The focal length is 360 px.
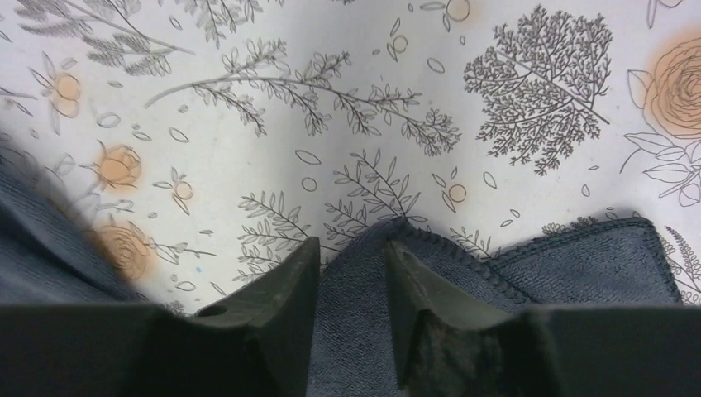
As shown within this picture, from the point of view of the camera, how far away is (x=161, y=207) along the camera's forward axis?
0.510 feet

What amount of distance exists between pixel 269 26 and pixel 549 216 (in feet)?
0.455

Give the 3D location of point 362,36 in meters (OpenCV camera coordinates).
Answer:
(0.003, -0.066, 0.141)

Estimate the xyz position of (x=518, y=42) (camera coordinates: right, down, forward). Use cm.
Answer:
(6.5, -6.3, 13.9)

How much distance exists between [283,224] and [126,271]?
0.250 feet

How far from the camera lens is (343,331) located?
152 mm

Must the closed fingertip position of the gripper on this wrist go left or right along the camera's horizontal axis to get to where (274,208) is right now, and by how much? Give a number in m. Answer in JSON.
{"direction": "left", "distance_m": 0.033}

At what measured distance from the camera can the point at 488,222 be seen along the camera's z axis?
151 mm

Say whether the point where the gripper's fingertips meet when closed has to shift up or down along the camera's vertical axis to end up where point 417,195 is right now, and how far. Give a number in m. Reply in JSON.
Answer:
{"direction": "up", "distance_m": 0.020}

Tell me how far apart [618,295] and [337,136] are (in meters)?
0.136

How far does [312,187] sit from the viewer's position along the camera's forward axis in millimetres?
152

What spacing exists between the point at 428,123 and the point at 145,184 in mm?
124

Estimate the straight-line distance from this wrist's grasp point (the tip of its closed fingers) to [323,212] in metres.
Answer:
0.018

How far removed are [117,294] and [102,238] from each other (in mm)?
26

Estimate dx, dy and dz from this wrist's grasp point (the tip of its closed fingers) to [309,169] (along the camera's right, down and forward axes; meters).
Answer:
(-0.018, -0.031, 0.001)

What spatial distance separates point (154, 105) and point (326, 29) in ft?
0.256

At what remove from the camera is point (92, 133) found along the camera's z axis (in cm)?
15.1

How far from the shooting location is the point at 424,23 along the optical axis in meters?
0.140

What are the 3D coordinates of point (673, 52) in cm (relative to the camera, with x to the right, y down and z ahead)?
(12.4, -5.8, 13.8)

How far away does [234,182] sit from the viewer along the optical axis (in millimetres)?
153

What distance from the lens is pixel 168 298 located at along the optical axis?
0.532 feet

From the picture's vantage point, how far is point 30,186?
15.6 cm
